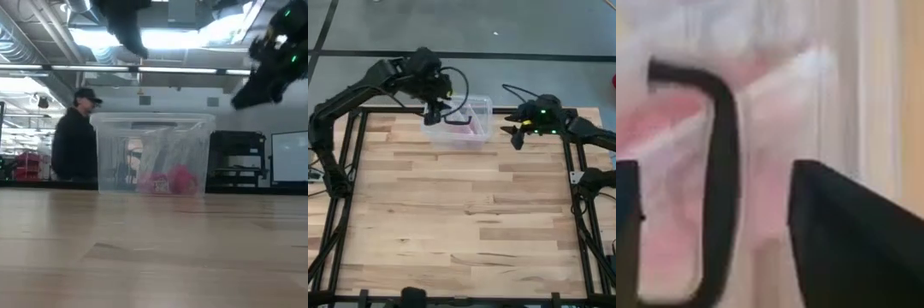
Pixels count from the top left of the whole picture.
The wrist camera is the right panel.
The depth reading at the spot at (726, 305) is 24.6 cm.
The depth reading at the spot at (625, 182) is 9.6 cm.
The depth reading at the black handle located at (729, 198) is 25.2 cm.
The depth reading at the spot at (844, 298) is 9.0 cm.
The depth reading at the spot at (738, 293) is 24.7 cm.
